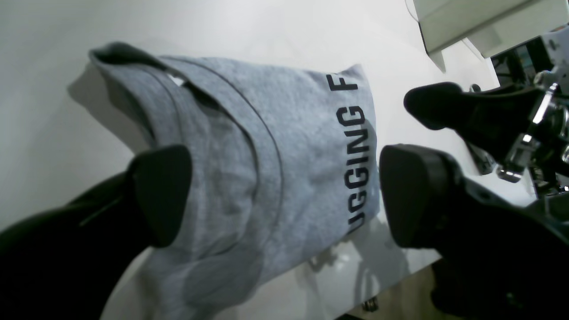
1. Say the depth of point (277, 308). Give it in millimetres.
198 millimetres.
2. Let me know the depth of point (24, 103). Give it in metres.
0.138 metres.
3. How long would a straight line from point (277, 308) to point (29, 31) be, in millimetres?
259 millimetres.
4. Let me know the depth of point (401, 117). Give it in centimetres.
38.8 centimetres.
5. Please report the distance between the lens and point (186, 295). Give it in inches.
6.3 inches.
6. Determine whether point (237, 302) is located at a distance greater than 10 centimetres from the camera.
Yes.
